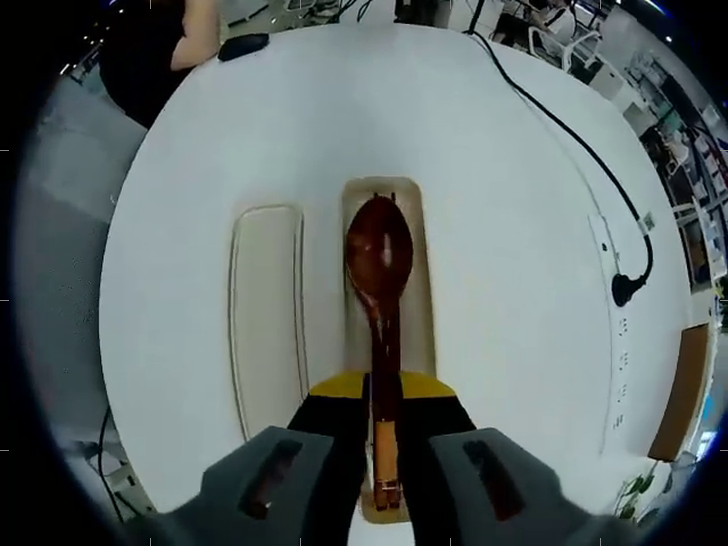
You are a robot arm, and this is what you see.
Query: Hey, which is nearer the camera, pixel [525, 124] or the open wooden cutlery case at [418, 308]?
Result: the open wooden cutlery case at [418, 308]
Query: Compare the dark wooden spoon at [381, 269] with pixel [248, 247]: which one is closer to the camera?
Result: the dark wooden spoon at [381, 269]
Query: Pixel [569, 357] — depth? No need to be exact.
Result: 145 millimeters
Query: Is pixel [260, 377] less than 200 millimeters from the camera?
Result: yep
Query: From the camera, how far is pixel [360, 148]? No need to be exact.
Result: 184 millimeters
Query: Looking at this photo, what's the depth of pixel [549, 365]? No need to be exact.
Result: 144 millimeters
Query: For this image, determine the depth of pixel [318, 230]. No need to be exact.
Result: 162 millimeters
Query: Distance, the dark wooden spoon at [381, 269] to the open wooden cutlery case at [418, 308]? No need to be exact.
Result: 37 millimeters
